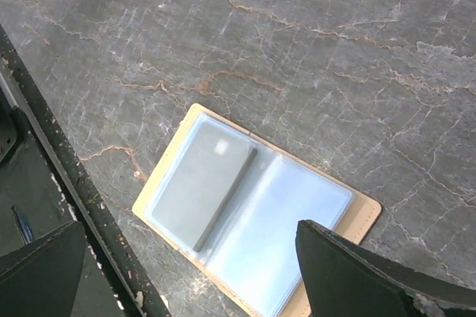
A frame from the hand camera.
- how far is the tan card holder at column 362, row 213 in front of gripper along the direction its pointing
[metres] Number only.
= 0.043
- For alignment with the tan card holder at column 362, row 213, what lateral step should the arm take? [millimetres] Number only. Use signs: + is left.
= -102
